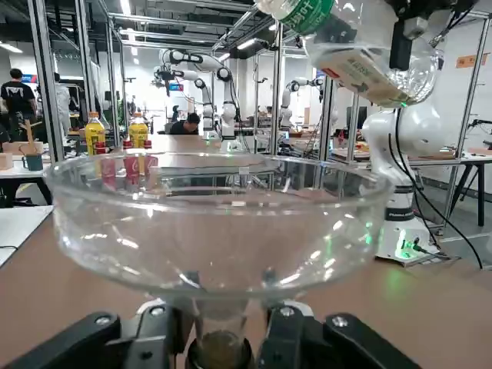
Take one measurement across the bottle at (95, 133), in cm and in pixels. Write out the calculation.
Real size ≈ 5.8 cm
Endpoints: (85, 133), (104, 133)
Apparent size = 104 − 85 = 19 px
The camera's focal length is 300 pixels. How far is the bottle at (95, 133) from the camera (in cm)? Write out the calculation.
Depth = focal length × real size / apparent size = 300 × 5.8 / 19 = 91.6 cm
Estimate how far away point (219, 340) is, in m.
0.123
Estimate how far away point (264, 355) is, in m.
0.078
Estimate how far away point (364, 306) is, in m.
0.607
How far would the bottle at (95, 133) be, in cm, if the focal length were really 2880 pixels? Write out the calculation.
Depth = focal length × real size / apparent size = 2880 × 5.8 / 19 = 879.2 cm
